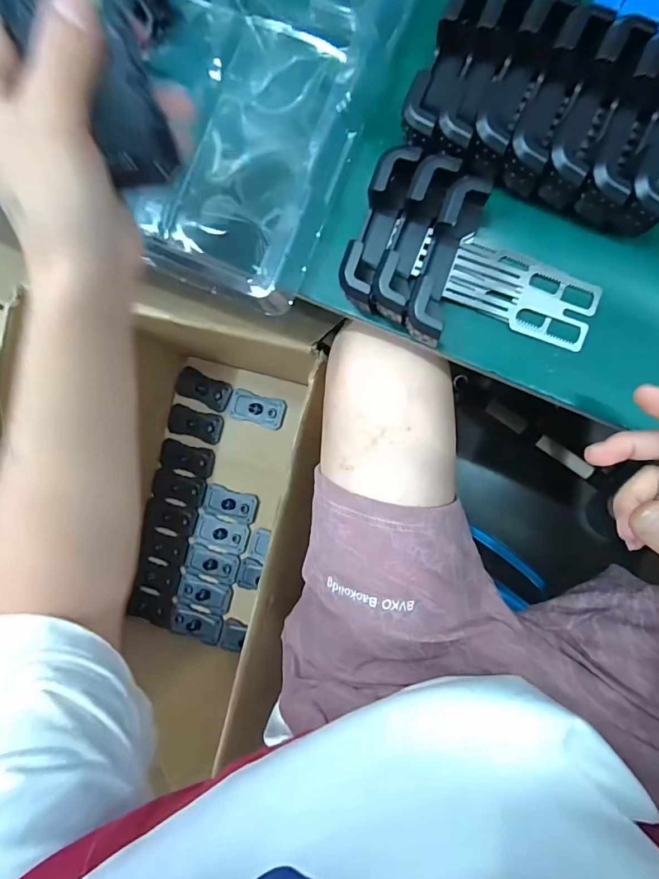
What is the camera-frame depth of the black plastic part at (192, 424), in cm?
85.9
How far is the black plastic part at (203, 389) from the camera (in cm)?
84.9
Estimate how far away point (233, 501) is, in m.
0.841
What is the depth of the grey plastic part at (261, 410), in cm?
83.5
